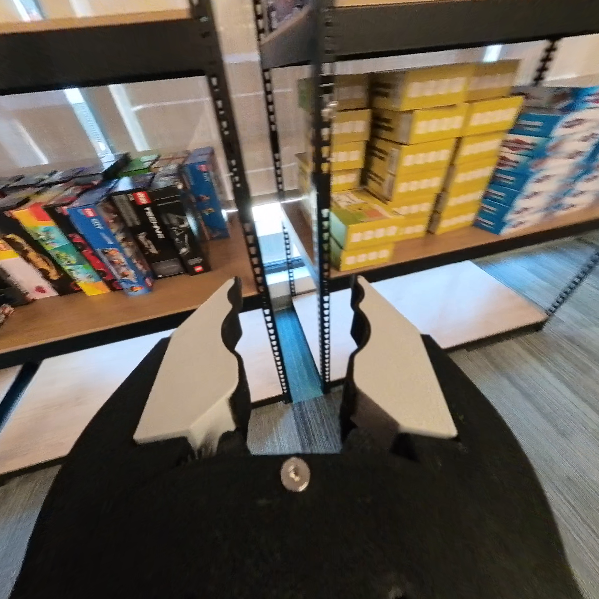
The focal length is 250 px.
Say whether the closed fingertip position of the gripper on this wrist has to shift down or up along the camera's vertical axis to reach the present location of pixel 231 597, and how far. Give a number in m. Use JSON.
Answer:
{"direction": "down", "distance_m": 0.057}

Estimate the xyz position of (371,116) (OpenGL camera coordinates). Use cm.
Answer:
(21.0, 53.8, -73.8)

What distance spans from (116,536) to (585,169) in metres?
1.238

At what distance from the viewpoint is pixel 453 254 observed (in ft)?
2.600

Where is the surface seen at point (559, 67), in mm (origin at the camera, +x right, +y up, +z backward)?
(1195, 1067, -1155)

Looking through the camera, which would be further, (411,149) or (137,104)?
(137,104)

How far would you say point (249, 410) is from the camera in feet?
0.261

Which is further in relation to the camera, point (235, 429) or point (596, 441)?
point (596, 441)

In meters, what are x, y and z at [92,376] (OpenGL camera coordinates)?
(-1.004, -0.374, -1.219)

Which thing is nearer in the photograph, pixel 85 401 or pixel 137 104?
pixel 137 104

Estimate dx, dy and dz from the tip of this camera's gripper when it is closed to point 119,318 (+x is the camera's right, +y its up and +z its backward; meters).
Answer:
(-0.477, -0.063, -0.513)

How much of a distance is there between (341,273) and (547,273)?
175.8cm

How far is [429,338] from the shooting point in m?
0.091

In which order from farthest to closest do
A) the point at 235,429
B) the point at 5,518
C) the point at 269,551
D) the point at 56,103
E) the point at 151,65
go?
the point at 5,518, the point at 56,103, the point at 151,65, the point at 235,429, the point at 269,551

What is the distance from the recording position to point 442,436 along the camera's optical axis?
0.198ft

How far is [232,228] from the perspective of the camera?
3.286ft

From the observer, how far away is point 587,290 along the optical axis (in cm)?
150.5

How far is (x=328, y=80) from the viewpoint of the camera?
0.430 m

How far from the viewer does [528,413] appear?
3.384 feet

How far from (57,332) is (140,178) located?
452 mm

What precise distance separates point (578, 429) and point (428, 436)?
1.471 meters

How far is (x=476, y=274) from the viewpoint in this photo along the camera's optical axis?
1.558 meters

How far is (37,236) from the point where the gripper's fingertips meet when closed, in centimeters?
80.1

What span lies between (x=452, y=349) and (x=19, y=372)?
7.123 ft

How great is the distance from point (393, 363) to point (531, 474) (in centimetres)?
3.7

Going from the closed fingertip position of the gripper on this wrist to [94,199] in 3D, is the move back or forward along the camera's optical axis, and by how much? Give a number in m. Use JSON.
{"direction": "forward", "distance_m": 0.430}

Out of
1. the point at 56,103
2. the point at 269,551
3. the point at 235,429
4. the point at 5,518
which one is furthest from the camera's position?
the point at 5,518
